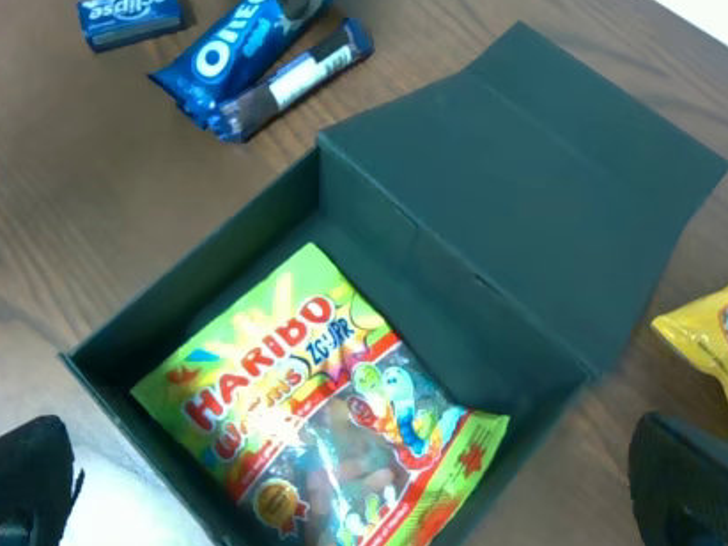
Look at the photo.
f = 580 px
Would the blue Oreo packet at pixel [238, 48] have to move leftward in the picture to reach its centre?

No

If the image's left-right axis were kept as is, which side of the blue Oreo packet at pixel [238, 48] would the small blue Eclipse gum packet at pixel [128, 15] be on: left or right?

Left

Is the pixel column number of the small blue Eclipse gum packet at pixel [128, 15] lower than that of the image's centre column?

Yes

